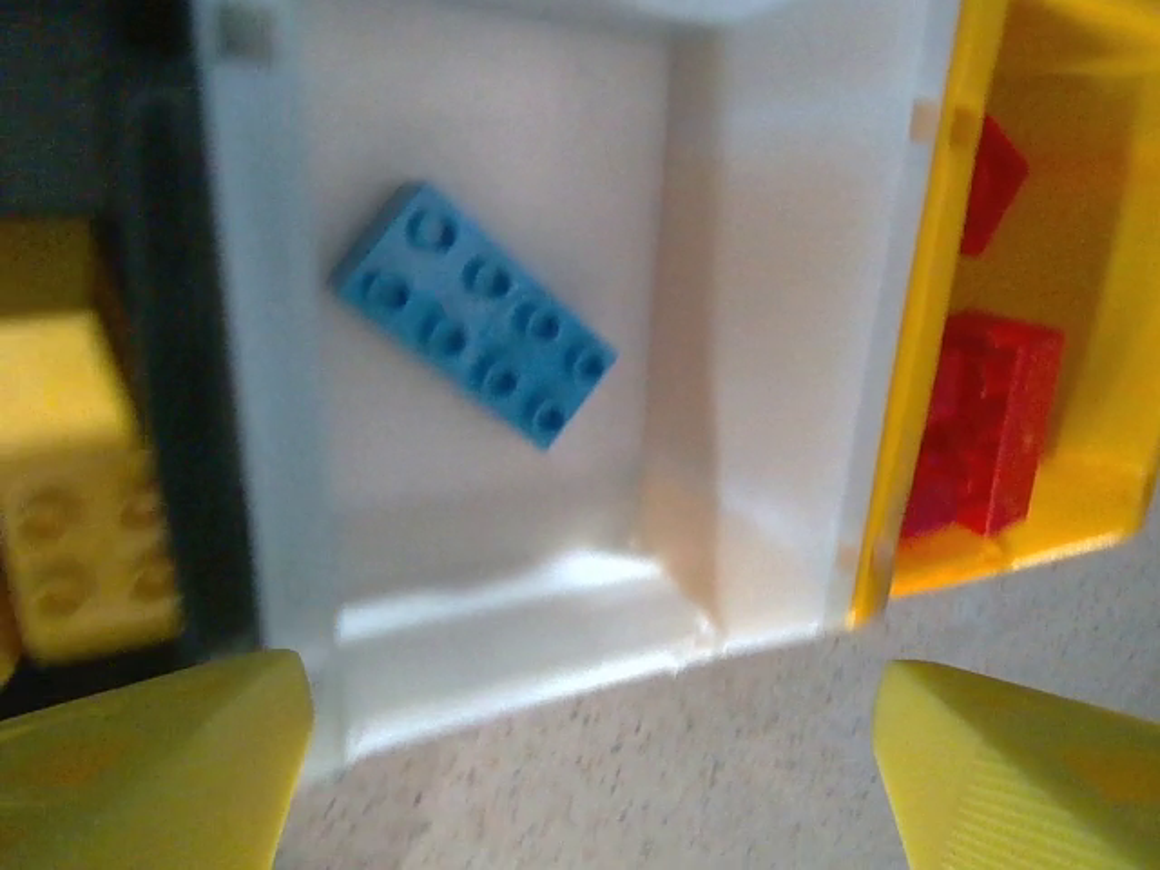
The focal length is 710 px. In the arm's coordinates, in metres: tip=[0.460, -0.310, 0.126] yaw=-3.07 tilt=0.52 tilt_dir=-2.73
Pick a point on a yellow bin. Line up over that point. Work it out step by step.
Yellow bin: pixel (1064, 71)
Where the gripper would land: (394, 454)
Error right in the picture ≈ 0.188 m
Error up in the picture ≈ 0.099 m
Picture right, in the arm's axes = (cos(yaw), sin(yaw)) = (cos(-3.07), sin(-3.07)) = (-0.997, -0.072)
Picture up, in the arm's axes = (-sin(yaw), cos(yaw)) = (0.072, -0.997)
Move = error right × picture right + error up × picture up = 0.188 × (-0.997, -0.072) + 0.099 × (0.072, -0.997) = (-0.180, -0.112) m
Target = tip + move = (0.460, -0.310) + (-0.180, -0.112) = (0.280, -0.422) m
Distance to move = √((-0.180)² + (-0.112)²) = 0.212 m
Already lined up (within 0.02 m)? 0.212 ≥ 0.02, so no
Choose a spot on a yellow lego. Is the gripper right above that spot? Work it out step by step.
Yellow lego: pixel (82, 517)
Where the gripper would land: (394, 454)
Error right in the picture ≈ -0.066 m
Error up in the picture ≈ 0.004 m
Picture right, in the arm's axes = (cos(yaw), sin(yaw)) = (cos(-3.07), sin(-3.07)) = (-0.997, -0.072)
Picture up, in the arm's axes = (-sin(yaw), cos(yaw)) = (0.072, -0.997)
Move = error right × picture right + error up × picture up = -0.066 × (-0.997, -0.072) + 0.004 × (0.072, -0.997) = (0.066, 0.001) m
Target = tip + move = (0.460, -0.310) + (0.066, 0.001) = (0.526, -0.309) m
Distance to move = √(0.066² + 0.001²) = 0.066 m
Lined up (within 0.02 m)? 0.066 ≥ 0.02, so no
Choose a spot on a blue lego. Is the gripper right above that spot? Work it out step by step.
Blue lego: pixel (425, 276)
Where the gripper would land: (394, 454)
Error right in the picture ≈ 0.005 m
Error up in the picture ≈ 0.047 m
Picture right, in the arm's axes = (cos(yaw), sin(yaw)) = (cos(-3.07), sin(-3.07)) = (-0.997, -0.072)
Picture up, in the arm's axes = (-sin(yaw), cos(yaw)) = (0.072, -0.997)
Move = error right × picture right + error up × picture up = 0.005 × (-0.997, -0.072) + 0.047 × (0.072, -0.997) = (-0.002, -0.047) m
Target = tip + move = (0.460, -0.310) + (-0.002, -0.047) = (0.458, -0.357) m
Distance to move = √((-0.002)² + (-0.047)²) = 0.047 m
Lined up (within 0.02 m)? 0.047 ≥ 0.02, so no
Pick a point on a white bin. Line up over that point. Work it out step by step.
White bin: pixel (711, 185)
Where the gripper would land: (394, 454)
Error right in the picture ≈ 0.077 m
Error up in the picture ≈ 0.067 m
Picture right, in the arm's axes = (cos(yaw), sin(yaw)) = (cos(-3.07), sin(-3.07)) = (-0.997, -0.072)
Picture up, in the arm's axes = (-sin(yaw), cos(yaw)) = (0.072, -0.997)
Move = error right × picture right + error up × picture up = 0.077 × (-0.997, -0.072) + 0.067 × (0.072, -0.997) = (-0.072, -0.072) m
Target = tip + move = (0.460, -0.310) + (-0.072, -0.072) = (0.388, -0.382) m
Distance to move = √((-0.072)² + (-0.072)²) = 0.102 m
Already lined up (within 0.02 m)? 0.102 ≥ 0.02, so no
